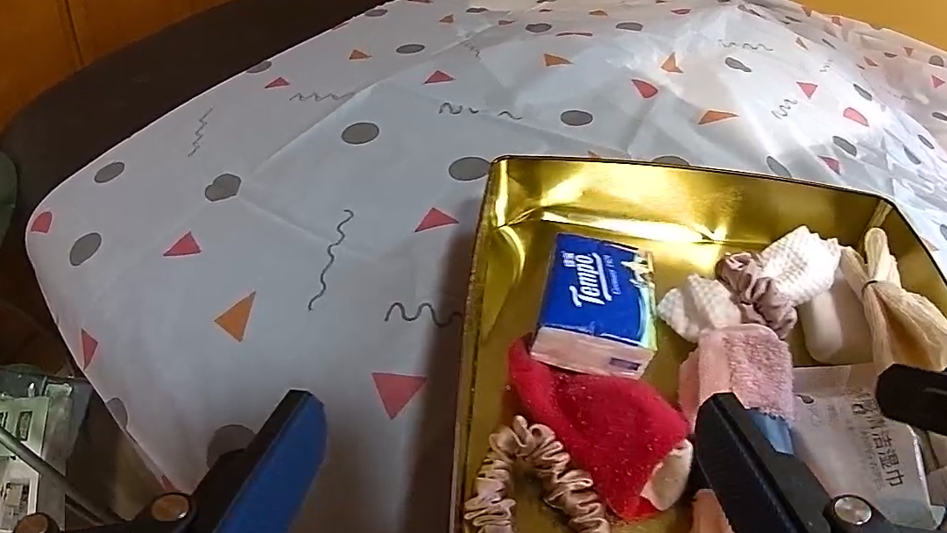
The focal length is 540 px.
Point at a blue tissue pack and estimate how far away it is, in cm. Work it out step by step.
Location: (598, 297)
Opposite edges: (543, 295), (653, 319)
Span in pixels = sqrt((653 - 543)^2 + (319 - 295)^2) = 113 px
Real span: about 5.1 cm
Depth = focal length * real span / span in pixels = 540 * 5.1 / 113 = 24.4 cm
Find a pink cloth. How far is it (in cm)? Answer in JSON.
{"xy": [744, 360], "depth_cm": 21.3}
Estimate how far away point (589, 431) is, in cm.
20.5
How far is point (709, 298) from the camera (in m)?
0.253
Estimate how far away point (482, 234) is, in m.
0.253
